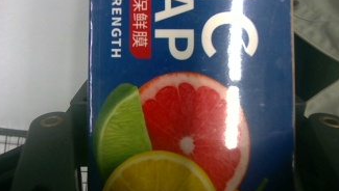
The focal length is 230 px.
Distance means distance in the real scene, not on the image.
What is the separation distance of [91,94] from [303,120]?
0.223ft

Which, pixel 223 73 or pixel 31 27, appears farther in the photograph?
pixel 31 27

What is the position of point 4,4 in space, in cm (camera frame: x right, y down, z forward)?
(-18.9, -10.5, 24.8)

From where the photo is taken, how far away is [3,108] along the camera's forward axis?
0.240m

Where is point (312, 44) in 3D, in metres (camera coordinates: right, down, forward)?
(0.187, -0.068, 0.299)

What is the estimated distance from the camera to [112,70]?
5.3 centimetres

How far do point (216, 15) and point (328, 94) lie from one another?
0.920 feet

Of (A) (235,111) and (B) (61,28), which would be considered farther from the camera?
(B) (61,28)

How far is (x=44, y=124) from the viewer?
72 millimetres

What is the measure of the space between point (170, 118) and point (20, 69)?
254 mm

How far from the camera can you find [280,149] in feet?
0.189

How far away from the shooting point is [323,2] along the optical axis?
1.026 feet

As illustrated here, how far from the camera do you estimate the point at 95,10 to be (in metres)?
0.052

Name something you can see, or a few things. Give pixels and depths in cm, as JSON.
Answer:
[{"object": "box", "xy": [191, 91], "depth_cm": 5.4}]

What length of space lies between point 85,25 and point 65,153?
225mm

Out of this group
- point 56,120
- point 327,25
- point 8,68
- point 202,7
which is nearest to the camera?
point 202,7

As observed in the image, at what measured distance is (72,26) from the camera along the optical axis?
0.251 metres

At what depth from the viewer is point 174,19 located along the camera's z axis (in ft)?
0.173
